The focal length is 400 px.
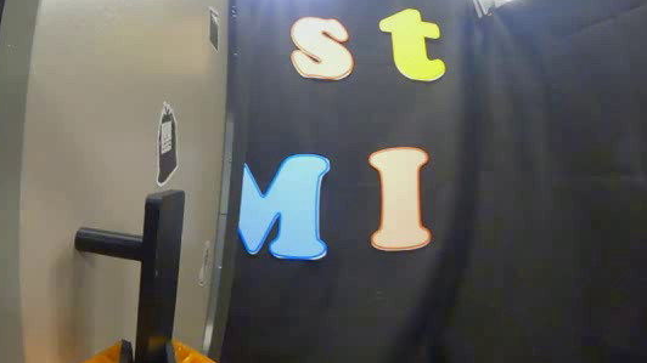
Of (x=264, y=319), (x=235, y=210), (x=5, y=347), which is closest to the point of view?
(x=5, y=347)

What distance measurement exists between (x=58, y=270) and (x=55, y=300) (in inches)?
0.46

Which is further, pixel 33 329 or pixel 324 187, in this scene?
pixel 324 187

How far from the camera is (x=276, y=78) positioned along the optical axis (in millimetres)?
1002

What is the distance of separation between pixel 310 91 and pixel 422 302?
68.1cm

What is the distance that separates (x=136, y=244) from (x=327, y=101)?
93.7 centimetres

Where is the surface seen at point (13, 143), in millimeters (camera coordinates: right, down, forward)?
(-79, -11, 77)

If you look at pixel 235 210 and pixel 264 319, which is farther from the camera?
pixel 264 319

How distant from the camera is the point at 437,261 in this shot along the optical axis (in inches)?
38.21

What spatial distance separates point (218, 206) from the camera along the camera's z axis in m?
0.38

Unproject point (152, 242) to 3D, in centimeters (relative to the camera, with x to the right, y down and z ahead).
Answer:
(-5.1, 2.2, 10.8)

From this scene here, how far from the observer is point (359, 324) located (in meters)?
0.94

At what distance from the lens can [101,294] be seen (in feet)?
0.41

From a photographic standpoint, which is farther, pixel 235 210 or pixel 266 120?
pixel 266 120

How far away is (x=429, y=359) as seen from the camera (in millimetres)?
944

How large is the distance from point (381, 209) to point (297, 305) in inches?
13.18

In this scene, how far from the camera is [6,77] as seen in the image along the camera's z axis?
7.6 centimetres

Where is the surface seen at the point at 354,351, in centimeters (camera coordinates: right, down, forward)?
(12.3, 48.5, 93.4)

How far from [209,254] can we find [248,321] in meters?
0.64

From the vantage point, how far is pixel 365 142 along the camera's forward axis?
39.40 inches

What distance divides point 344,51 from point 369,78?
0.354ft

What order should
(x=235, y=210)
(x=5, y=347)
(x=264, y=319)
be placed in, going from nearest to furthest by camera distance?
(x=5, y=347)
(x=235, y=210)
(x=264, y=319)

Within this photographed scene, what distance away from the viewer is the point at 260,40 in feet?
3.33
